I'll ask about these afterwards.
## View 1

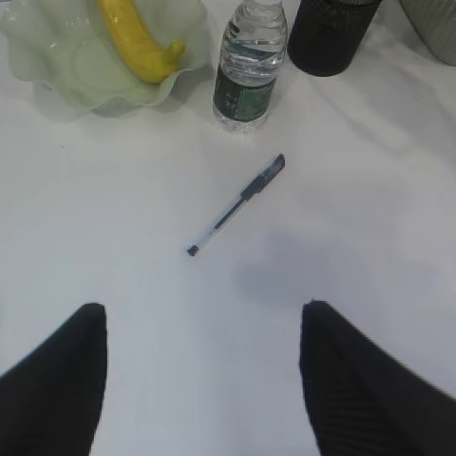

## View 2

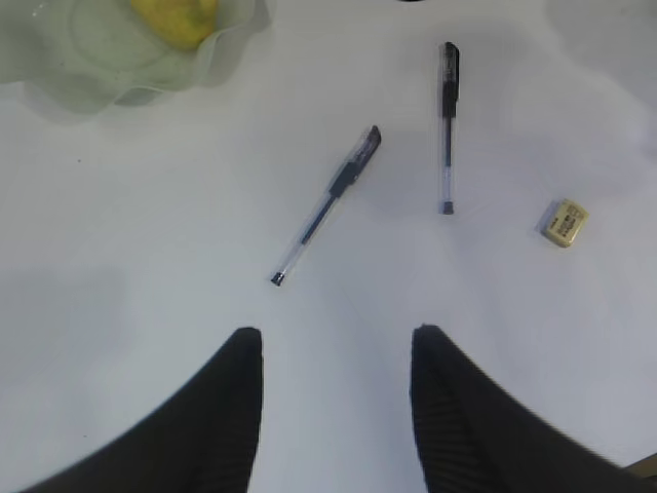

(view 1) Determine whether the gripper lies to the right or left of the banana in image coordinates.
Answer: right
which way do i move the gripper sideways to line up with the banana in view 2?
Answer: left
